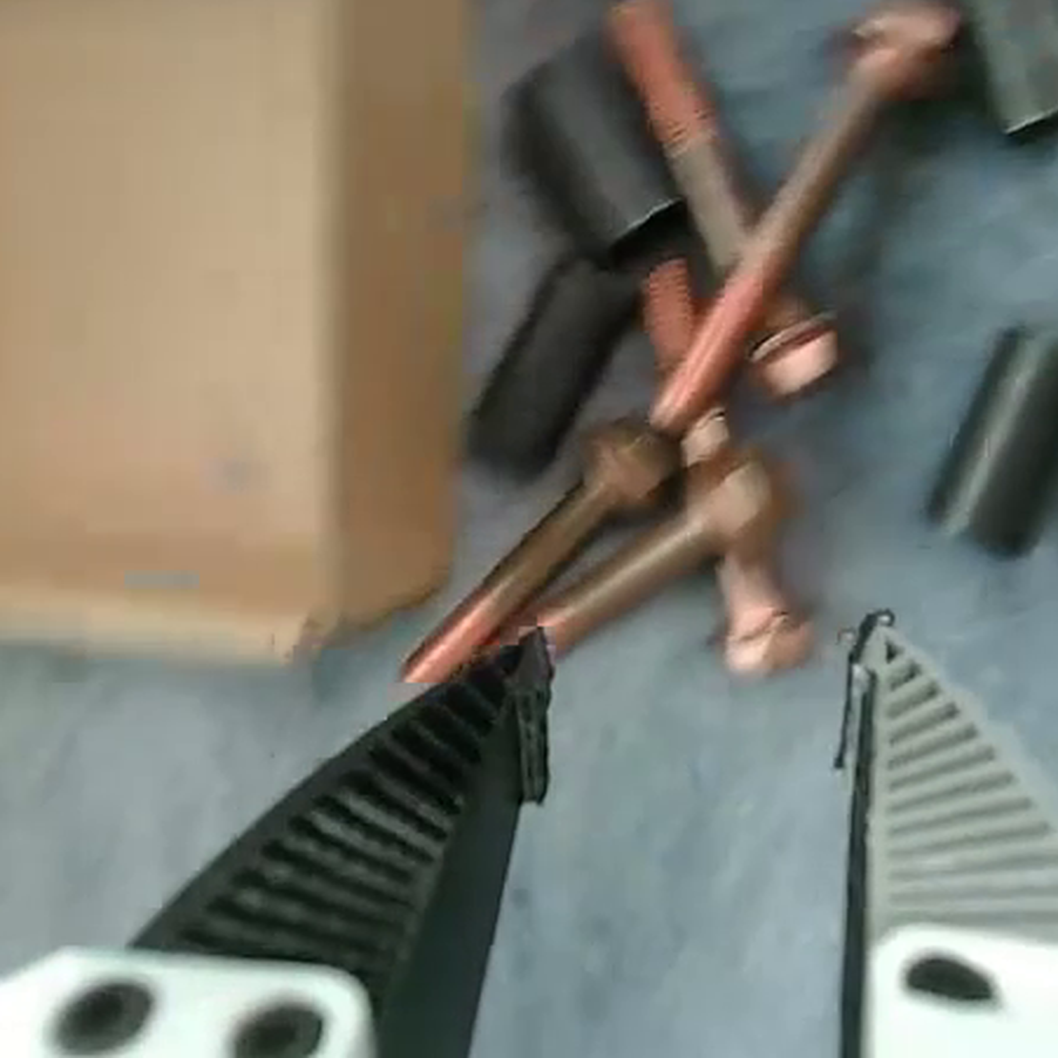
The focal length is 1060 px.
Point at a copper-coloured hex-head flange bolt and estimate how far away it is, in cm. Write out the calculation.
Pixel: (906, 36)
Opposite edges: (654, 399), (936, 1)
Apparent span = √((936 - 654)² + (399 - 1)²) = 488 px
True span ≈ 7.8 cm
Depth = focal length · true span / apparent span = 1060 · 7.8 / 488 = 16.9 cm
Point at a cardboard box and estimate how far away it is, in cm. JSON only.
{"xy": [167, 160], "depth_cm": 23.1}
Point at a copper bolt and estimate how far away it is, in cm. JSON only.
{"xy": [791, 355], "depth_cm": 18.0}
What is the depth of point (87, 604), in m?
0.190
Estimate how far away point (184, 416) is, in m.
0.237
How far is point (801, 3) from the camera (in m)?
0.184
